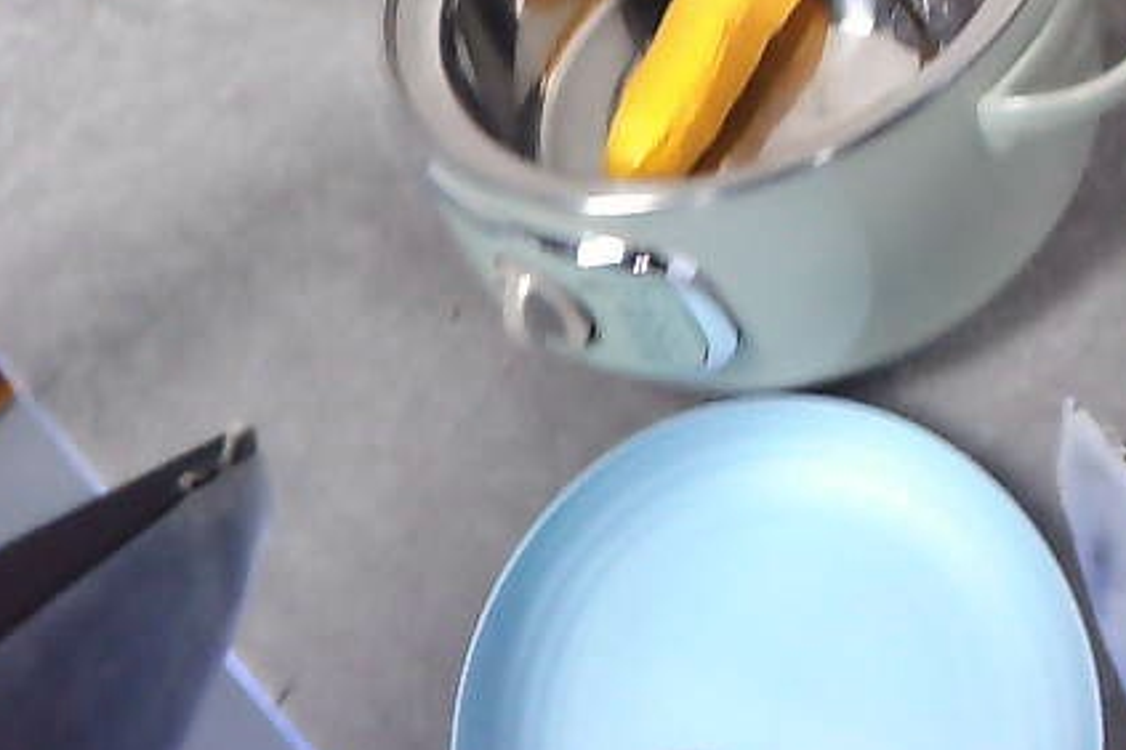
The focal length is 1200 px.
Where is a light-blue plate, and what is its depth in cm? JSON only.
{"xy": [786, 597], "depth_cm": 40.1}
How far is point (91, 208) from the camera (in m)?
0.642
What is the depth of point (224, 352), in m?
0.552
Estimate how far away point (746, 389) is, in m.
0.428
